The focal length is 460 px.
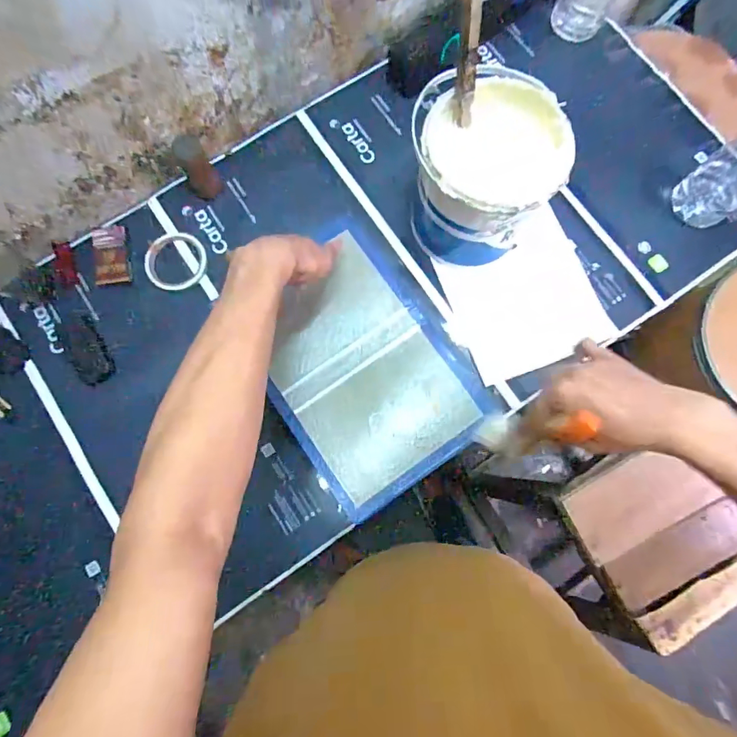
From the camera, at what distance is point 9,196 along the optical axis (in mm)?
642

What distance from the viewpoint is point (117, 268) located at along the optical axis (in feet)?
2.412

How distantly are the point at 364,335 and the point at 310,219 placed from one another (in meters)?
0.306

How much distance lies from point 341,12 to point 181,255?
453mm

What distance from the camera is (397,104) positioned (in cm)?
83.2

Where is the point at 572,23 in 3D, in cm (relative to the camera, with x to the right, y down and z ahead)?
(37.6, -63.5, 84.5)

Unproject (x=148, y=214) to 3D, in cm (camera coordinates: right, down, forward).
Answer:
(-36.7, -25.7, 76.5)

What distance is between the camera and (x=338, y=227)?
0.769 meters

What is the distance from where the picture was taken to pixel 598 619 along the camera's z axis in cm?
81.9

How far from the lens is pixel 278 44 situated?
26.58 inches

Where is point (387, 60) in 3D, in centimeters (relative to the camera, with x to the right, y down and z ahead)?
(3.2, -53.5, 79.7)

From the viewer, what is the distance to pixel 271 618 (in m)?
0.623

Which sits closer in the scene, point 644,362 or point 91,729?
point 91,729

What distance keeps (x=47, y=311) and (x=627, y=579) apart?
1.143 m

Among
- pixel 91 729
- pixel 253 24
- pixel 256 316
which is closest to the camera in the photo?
pixel 91 729

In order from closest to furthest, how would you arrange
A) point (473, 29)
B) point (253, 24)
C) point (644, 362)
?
point (473, 29)
point (253, 24)
point (644, 362)

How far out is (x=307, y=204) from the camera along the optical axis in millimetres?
783

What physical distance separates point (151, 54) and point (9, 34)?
152 mm

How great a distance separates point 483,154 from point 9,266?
0.730 m

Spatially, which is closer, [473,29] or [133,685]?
[133,685]

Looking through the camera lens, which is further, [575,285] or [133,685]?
[575,285]

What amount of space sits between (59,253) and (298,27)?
1.705 ft

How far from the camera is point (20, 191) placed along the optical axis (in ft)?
2.131
